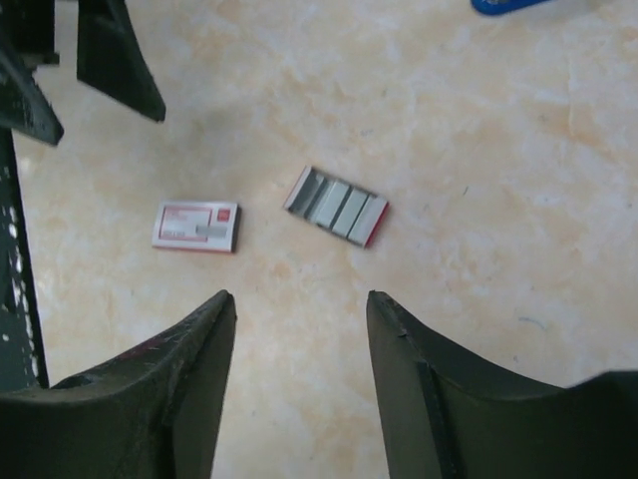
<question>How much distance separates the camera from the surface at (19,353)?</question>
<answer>34.8 cm</answer>
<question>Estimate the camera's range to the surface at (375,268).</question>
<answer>32.0 cm</answer>
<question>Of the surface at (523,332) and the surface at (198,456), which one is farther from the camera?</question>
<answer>the surface at (523,332)</answer>
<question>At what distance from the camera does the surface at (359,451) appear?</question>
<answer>29.0 cm</answer>
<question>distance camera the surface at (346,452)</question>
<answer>29.1 cm</answer>
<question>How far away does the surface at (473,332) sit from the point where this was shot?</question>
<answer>29.7 cm</answer>
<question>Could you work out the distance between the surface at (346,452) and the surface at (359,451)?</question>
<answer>0.9 cm</answer>
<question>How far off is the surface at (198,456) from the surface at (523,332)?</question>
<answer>25.1 cm</answer>
